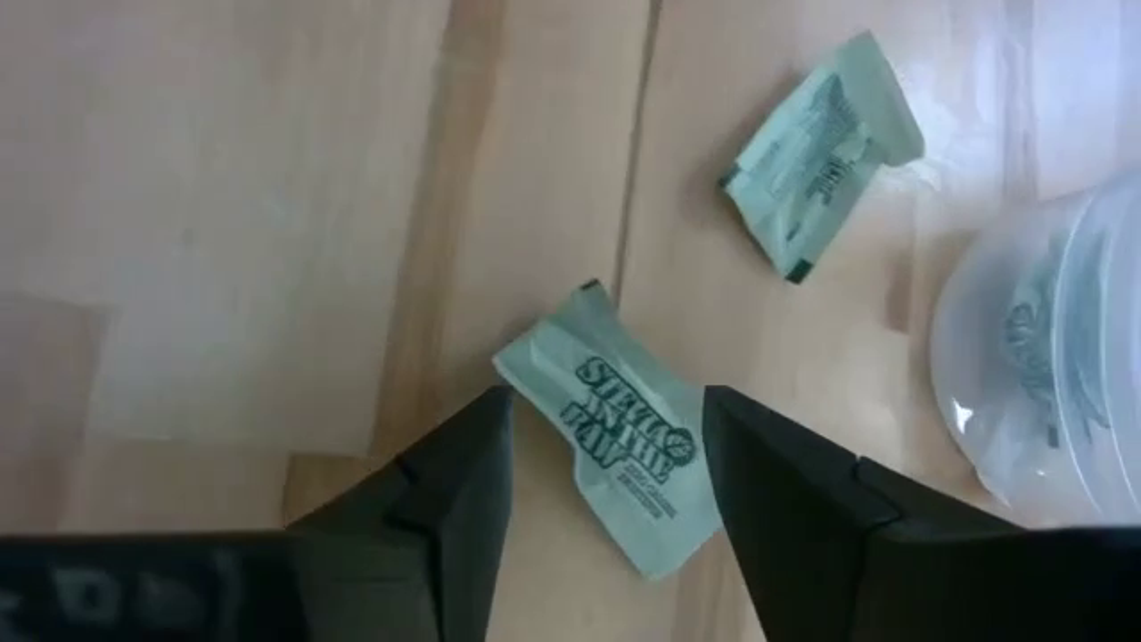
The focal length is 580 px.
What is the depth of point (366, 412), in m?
0.104
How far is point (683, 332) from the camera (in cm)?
12.9
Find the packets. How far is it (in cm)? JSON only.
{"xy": [623, 425], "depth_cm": 11.7}
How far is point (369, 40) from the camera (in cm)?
10.9
